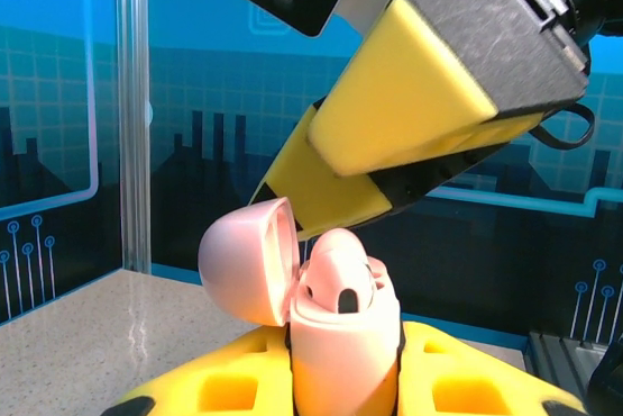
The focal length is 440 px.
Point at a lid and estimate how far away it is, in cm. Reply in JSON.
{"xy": [248, 254], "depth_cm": 7.9}
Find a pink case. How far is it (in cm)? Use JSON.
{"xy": [254, 277], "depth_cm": 7.8}
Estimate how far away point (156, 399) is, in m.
0.063
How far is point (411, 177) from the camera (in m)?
0.196
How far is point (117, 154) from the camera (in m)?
0.801
